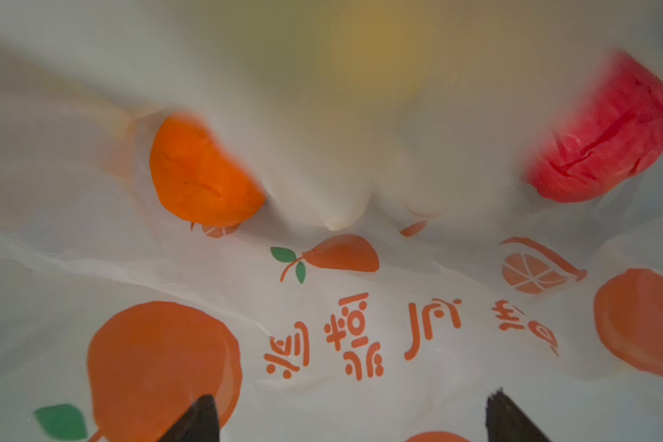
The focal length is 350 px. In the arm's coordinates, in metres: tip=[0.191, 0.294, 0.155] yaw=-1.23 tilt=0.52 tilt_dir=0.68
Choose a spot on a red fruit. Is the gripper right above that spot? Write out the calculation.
Red fruit: at (607, 135)
Spot straight below the gripper: (388, 300)
Error right in the image ≈ 0.111 m
Error up in the image ≈ 0.086 m
Image right, in the arm's axes = (cos(yaw), sin(yaw)) = (cos(-1.23), sin(-1.23)) = (0.334, -0.942)
Image up, in the arm's axes = (-sin(yaw), cos(yaw)) = (0.942, 0.334)
Move = error right × image right + error up × image up = 0.111 × (0.334, -0.942) + 0.086 × (0.942, 0.334) = (0.118, -0.076) m
Goal = tip + move = (0.191, 0.294) + (0.118, -0.076) = (0.309, 0.218) m
Length of the move = √(0.118² + (-0.076)²) = 0.140 m
Lined up (within 0.02 m)? 0.140 ≥ 0.02, so no
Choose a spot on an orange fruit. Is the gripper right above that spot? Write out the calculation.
Orange fruit: at (204, 180)
Spot straight below the gripper: (388, 300)
Error right in the image ≈ -0.105 m
Error up in the image ≈ 0.070 m
Image right, in the arm's axes = (cos(yaw), sin(yaw)) = (cos(-1.23), sin(-1.23)) = (0.334, -0.942)
Image up, in the arm's axes = (-sin(yaw), cos(yaw)) = (0.942, 0.334)
Move = error right × image right + error up × image up = -0.105 × (0.334, -0.942) + 0.070 × (0.942, 0.334) = (0.031, 0.122) m
Goal = tip + move = (0.191, 0.294) + (0.031, 0.122) = (0.222, 0.416) m
Length of the move = √(0.031² + 0.122²) = 0.126 m
Lined up (within 0.02 m)? 0.126 ≥ 0.02, so no
